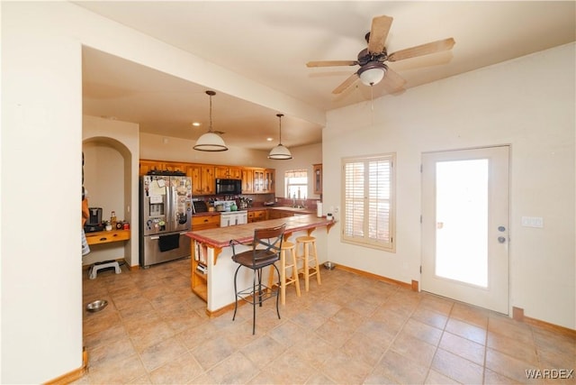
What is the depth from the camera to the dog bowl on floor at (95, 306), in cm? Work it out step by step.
Opposite edges: (85, 309), (107, 301)
True span across the view ≈ 30.2 cm
Apparent span = √((107 - 85)² + (309 - 301)²) = 23 px
Focal length ≈ 230 px
Distance from the camera = focal length × true span / apparent span = 230 × 30.2 / 23 = 302.0 cm
